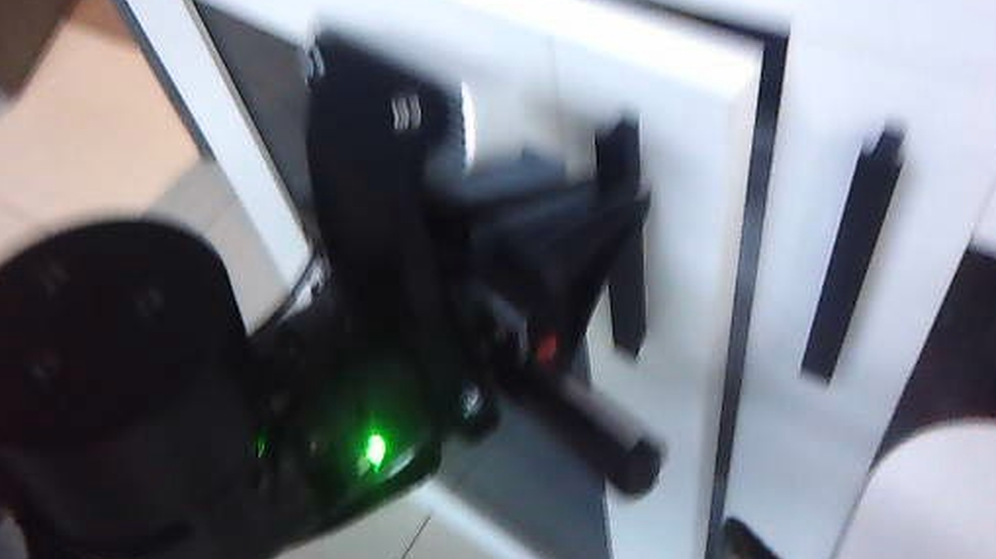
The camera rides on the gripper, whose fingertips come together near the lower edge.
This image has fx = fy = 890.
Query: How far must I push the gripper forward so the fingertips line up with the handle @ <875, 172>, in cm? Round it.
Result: 18 cm.
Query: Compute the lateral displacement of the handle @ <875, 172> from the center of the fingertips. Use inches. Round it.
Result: 6 in to the right.
